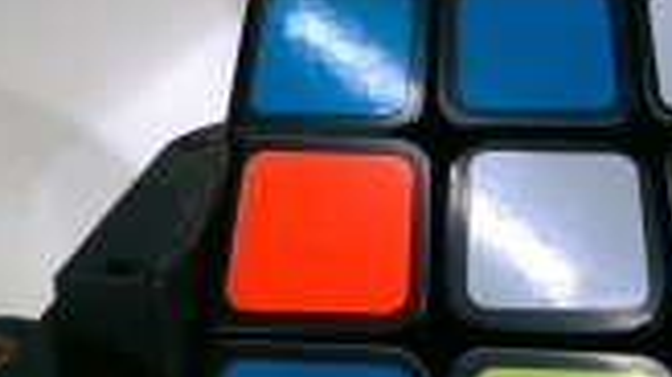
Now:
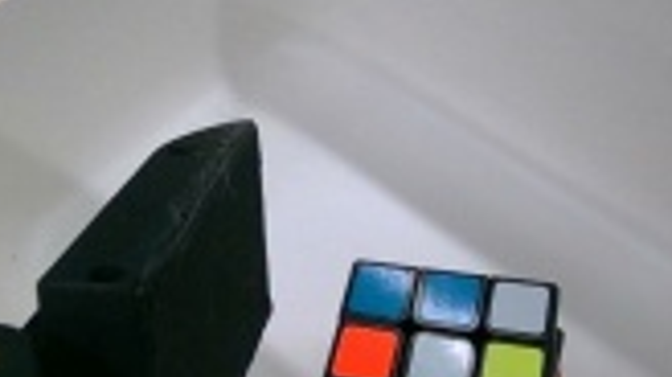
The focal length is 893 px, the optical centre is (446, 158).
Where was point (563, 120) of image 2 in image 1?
hidden
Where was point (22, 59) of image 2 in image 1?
[17, 6]
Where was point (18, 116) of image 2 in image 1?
[15, 66]
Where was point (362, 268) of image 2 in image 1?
hidden
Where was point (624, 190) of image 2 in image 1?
hidden
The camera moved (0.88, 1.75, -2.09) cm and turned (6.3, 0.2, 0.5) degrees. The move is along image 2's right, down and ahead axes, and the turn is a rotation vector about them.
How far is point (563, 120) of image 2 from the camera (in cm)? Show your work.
Same point in image 1: hidden, so can't triangulate
Estimated depth ≈ 30.9 cm
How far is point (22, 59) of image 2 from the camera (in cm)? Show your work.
Same point in image 1: (17, 6)
Lens distortion: small
Corrected for the turn = (17, 6) rotated by (-6.3, -0.2, -0.5) degrees = (18, 109)
Disparity in y = 109 − 59 = 50 px
Pixels from centre = 109 − 158 = -49 px
Depth = (focal length × move down − pixels from centre × move ahead) ÷ disparity = (893 × 1.75 − (-49) × (-2.09)) ÷ 50 = (1562.75 − 102.41) ÷ 50 = 1460.34 ÷ 50 = 29.2 cm
